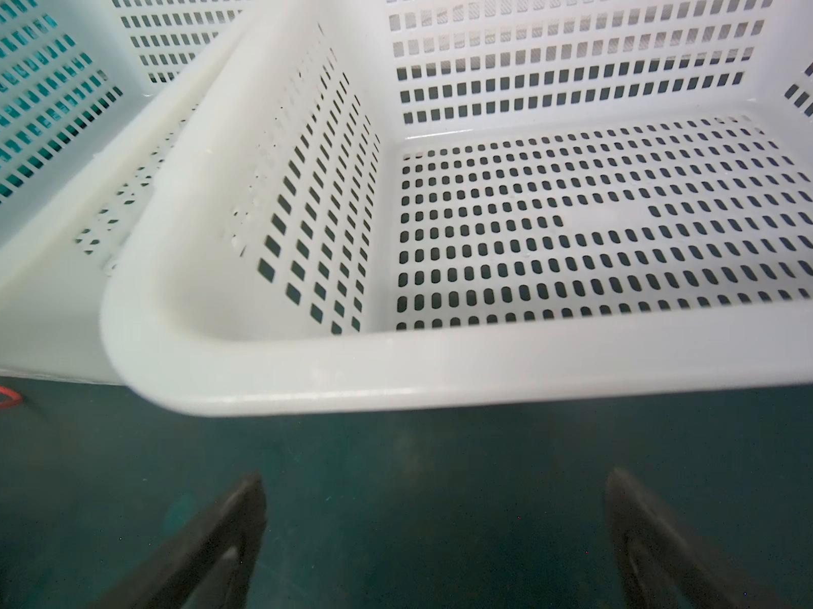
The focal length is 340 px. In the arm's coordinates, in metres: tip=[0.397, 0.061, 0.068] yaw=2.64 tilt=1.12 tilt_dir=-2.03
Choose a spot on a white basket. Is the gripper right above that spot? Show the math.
White basket: at (629, 170)
Going straight down, the gripper lands at: (442, 514)
Gap right in the image ≈ 0.128 m
Gap up in the image ≈ 0.181 m
Image right, in the arm's axes = (cos(yaw), sin(yaw)) = (cos(2.64), sin(2.64)) = (-0.877, 0.481)
Image up, in the arm's axes = (-sin(yaw), cos(yaw)) = (-0.481, -0.877)
Move = gap right × image right + gap up × image up = 0.128 × (-0.877, 0.481) + 0.181 × (-0.481, -0.877) = (-0.199, -0.097) m
Goal = tip + move = (0.397, 0.061) + (-0.199, -0.097) = (0.198, -0.036) m
Length of the move = √((-0.199)² + (-0.097)²) = 0.221 m
Lined up (within 0.02 m)? 0.221 ≥ 0.02, so no
